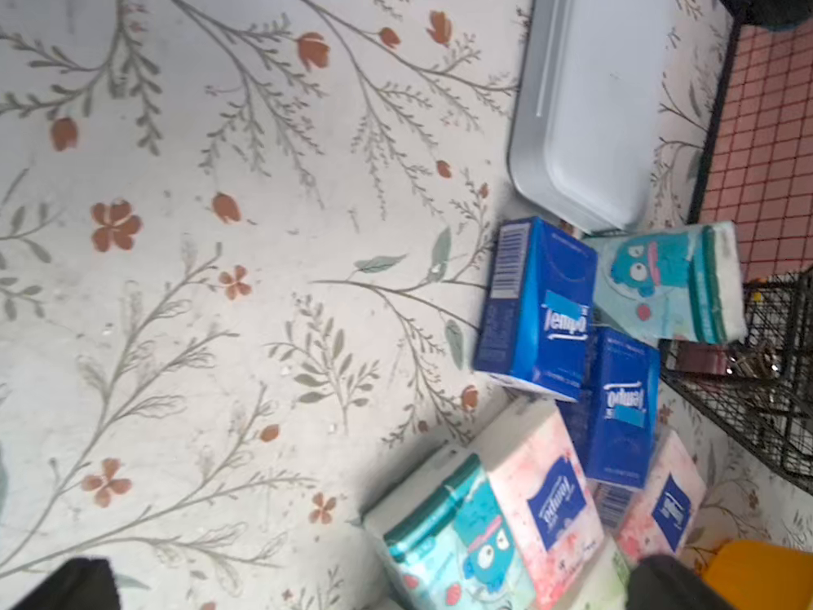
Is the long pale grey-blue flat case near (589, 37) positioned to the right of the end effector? Yep
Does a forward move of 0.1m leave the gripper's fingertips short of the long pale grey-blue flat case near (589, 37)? Yep
